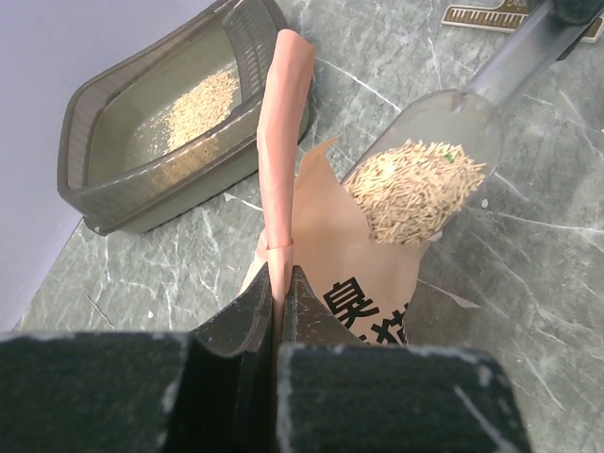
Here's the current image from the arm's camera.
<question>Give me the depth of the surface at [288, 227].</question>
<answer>114 mm</answer>
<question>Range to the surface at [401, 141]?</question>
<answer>201 mm</answer>
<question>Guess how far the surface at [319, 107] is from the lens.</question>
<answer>453 mm</answer>
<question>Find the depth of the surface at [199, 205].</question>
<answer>492 mm</answer>
